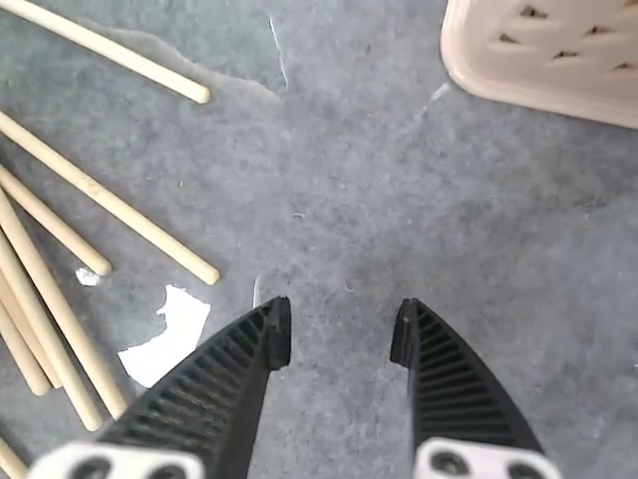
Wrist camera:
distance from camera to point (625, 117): 14.3 cm
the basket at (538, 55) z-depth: 11.9 cm
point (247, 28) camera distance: 15.8 cm
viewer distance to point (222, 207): 16.3 cm
